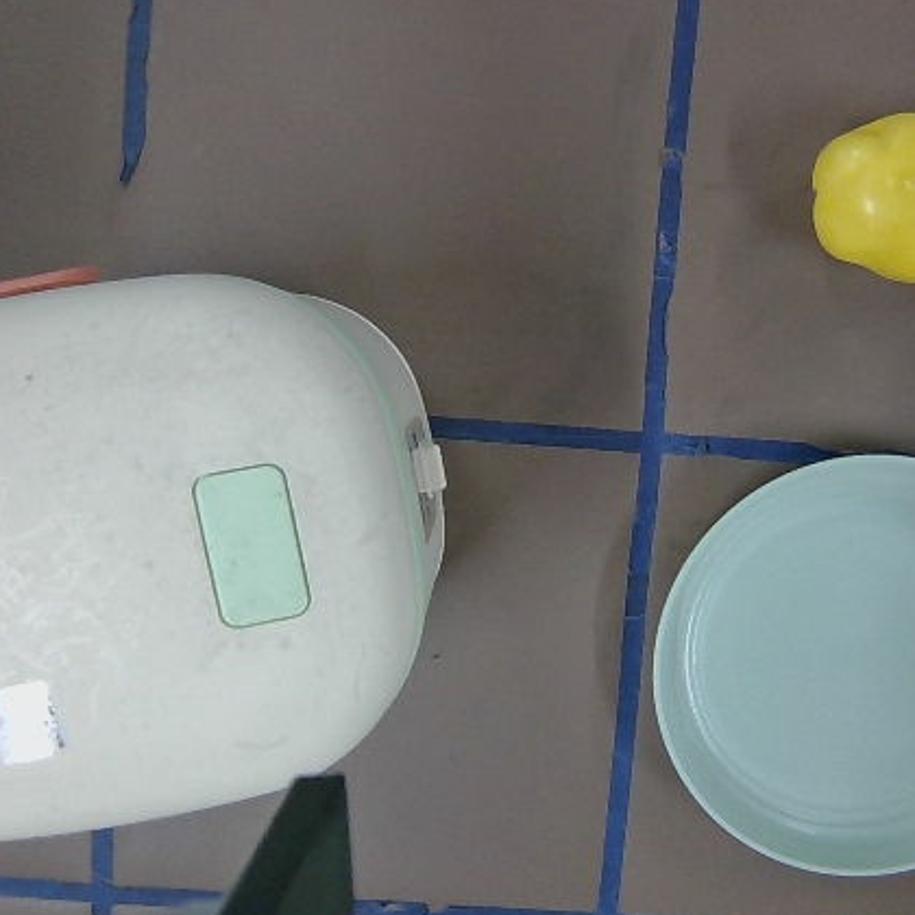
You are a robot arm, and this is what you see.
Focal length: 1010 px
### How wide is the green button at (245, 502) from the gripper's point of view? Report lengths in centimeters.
2.6

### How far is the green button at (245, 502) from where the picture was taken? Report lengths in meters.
0.286

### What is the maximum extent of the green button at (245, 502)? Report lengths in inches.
1.8

